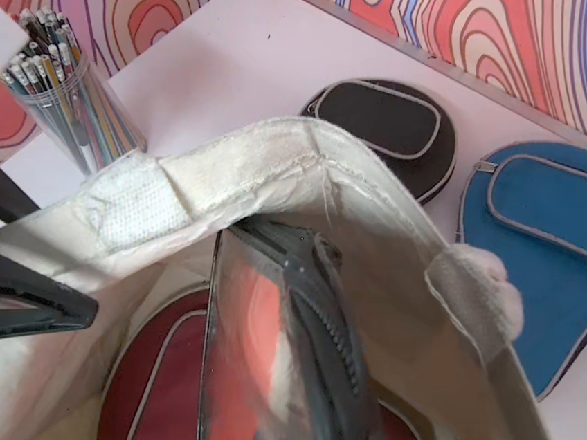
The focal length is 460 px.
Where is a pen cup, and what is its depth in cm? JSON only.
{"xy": [75, 120], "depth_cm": 50.5}
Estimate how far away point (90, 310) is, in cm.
21.3
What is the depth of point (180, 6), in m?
0.773
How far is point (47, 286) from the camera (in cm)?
19.9
